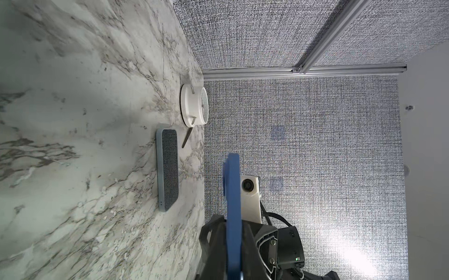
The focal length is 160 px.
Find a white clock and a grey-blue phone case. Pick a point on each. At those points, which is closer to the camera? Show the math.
White clock: pixel (194, 106), depth ≈ 41.0 cm
Grey-blue phone case: pixel (167, 169), depth ≈ 30.3 cm
Depths: 30.3 < 41.0
Closer to the camera: grey-blue phone case
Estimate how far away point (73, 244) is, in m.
0.138
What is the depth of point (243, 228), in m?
0.087
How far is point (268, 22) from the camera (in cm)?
48.6
